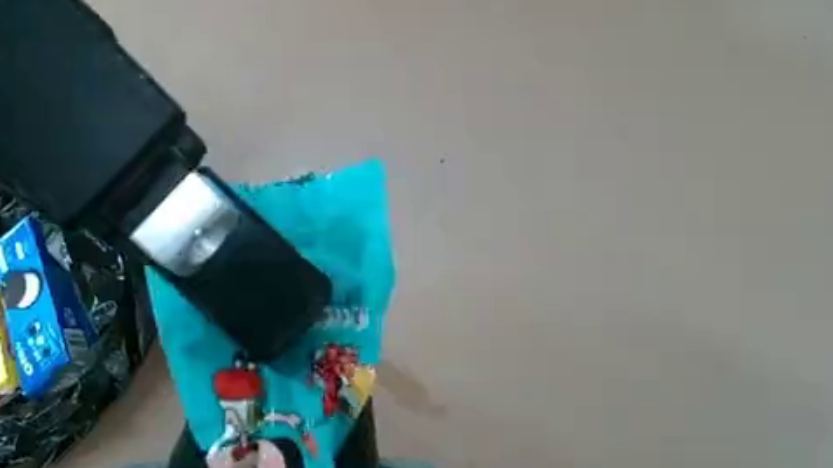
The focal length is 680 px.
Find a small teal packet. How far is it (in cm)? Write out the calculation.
Position in the image: (271, 425)
Endpoints: (178, 394), (375, 375)
Apparent size = sqrt((375 - 178)^2 + (394 - 375)^2) = 198 px
True size ≈ 3.8 cm
Depth = focal length * true size / apparent size = 680 * 3.8 / 198 = 13.1 cm
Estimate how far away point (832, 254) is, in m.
0.458
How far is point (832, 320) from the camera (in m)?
0.447
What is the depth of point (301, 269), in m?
0.123
